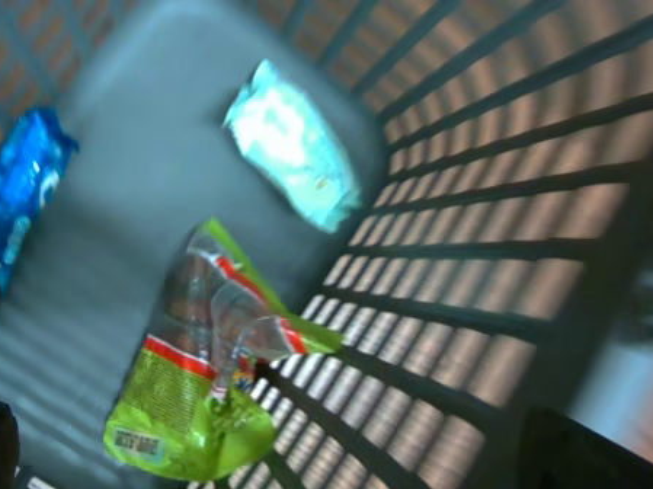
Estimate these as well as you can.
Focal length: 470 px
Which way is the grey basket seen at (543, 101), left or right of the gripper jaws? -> right
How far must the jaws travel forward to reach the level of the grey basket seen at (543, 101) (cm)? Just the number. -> 19.5
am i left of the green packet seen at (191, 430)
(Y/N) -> N
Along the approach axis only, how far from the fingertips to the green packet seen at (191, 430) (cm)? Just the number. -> 15.2
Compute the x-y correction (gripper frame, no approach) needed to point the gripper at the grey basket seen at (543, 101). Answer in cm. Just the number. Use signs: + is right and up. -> [15.4, 4.0]
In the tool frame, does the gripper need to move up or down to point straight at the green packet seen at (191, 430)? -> down
